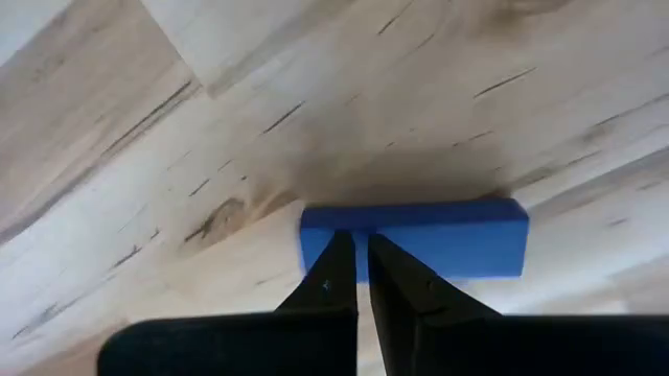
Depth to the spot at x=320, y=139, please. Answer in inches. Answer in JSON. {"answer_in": 4.4}
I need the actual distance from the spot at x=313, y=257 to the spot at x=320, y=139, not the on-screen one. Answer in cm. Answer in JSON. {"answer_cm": 3.9}
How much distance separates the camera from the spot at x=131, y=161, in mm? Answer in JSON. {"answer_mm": 117}
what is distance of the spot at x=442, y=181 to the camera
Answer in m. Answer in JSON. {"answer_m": 0.116}
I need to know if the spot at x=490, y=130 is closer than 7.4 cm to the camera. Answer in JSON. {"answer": false}
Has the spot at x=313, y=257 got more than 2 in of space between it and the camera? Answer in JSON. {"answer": true}
